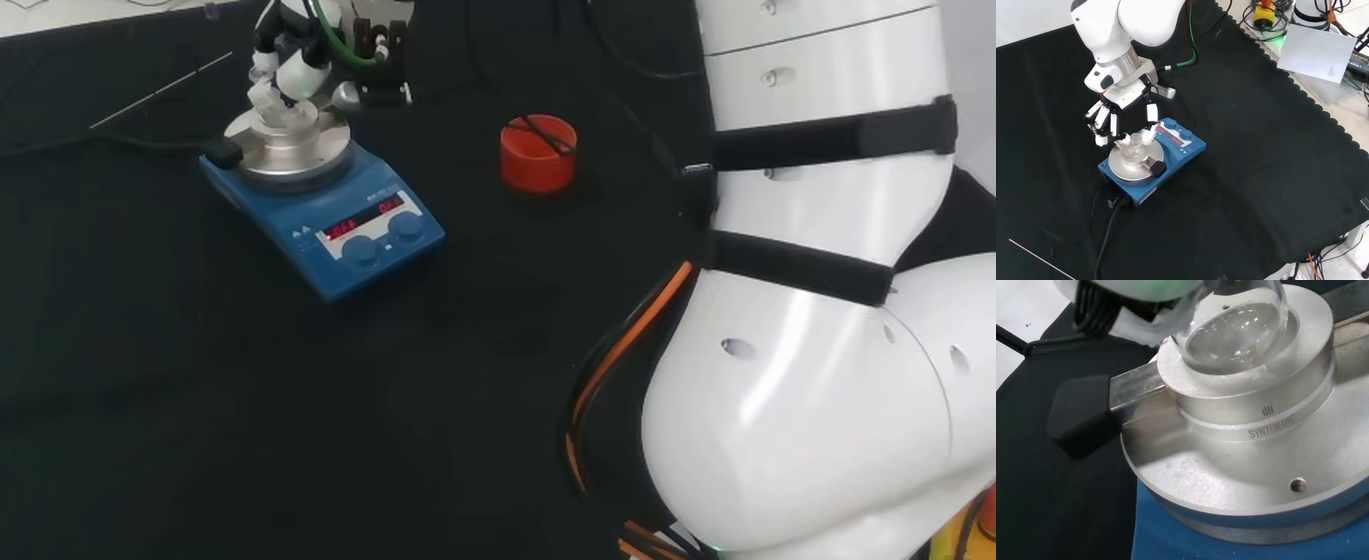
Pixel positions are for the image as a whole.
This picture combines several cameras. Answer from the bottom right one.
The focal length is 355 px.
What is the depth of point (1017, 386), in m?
0.456
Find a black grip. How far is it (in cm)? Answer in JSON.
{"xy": [1083, 415], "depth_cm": 16.6}
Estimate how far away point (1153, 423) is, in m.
0.181
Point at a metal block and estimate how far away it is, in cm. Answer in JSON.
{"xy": [1252, 414], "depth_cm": 14.3}
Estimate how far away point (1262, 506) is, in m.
0.131
